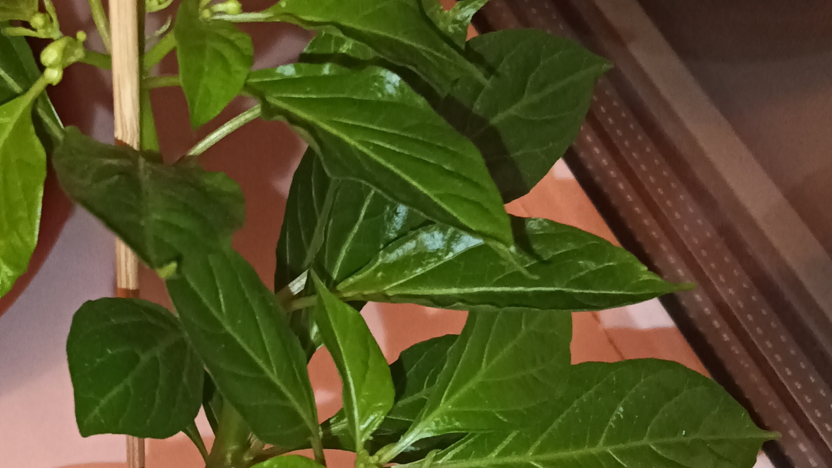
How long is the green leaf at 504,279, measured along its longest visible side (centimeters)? Around 10.1 centimetres
